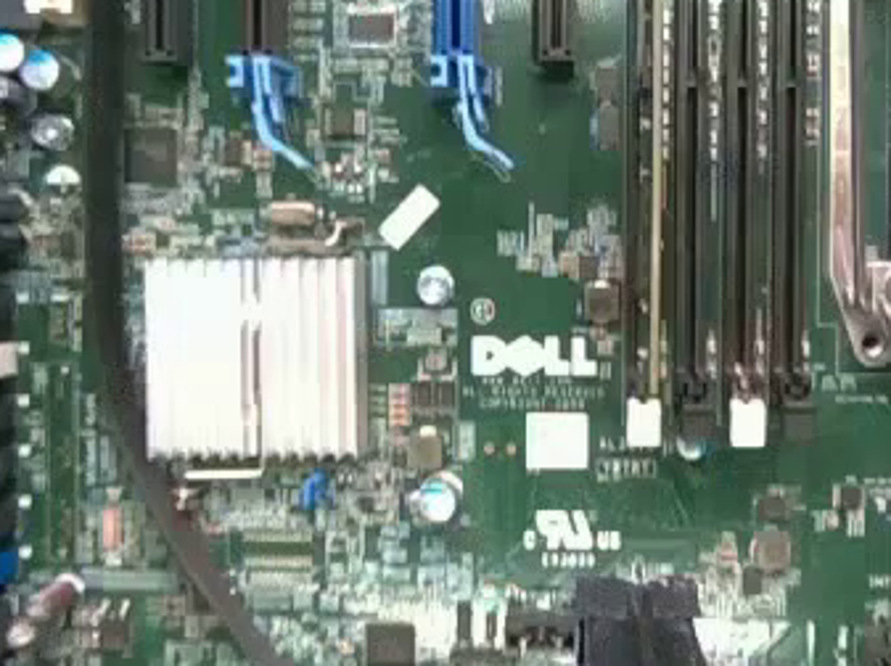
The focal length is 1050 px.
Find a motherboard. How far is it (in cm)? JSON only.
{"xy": [678, 130], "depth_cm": 20.9}
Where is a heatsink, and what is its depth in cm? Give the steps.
Pixel: (255, 342)
Endpoints: (146, 358), (363, 358)
Size in pixels = 363 - 146 = 217 px
Real size ~ 4.4 cm
Depth = focal length * real size / size in pixels = 1050 * 4.4 / 217 = 21.3 cm
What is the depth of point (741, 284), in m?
0.211
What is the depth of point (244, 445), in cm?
21.2
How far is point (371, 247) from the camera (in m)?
0.213
